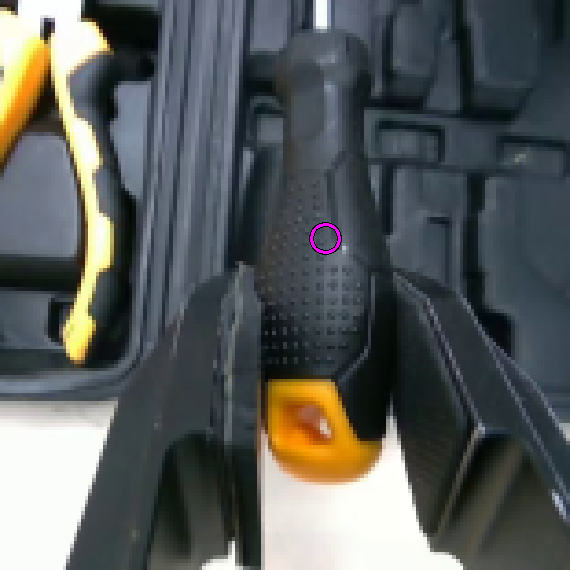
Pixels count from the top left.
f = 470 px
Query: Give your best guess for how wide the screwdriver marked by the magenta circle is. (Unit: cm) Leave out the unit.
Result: 2.3
